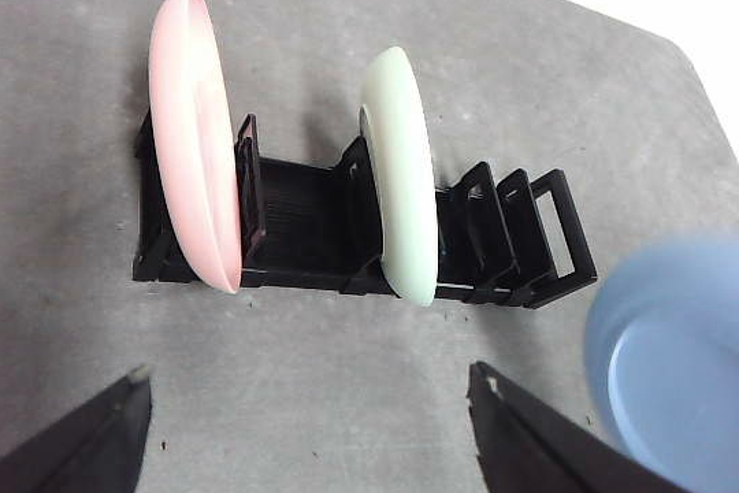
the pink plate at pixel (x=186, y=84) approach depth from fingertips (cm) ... 22
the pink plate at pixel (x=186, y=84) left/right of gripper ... left
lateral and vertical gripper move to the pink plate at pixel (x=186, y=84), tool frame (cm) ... 7 left, 3 up
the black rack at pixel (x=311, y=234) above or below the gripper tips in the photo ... above
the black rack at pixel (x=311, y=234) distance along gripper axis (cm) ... 39
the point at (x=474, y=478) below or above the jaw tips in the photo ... below
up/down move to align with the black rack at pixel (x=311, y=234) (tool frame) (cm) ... 11 down
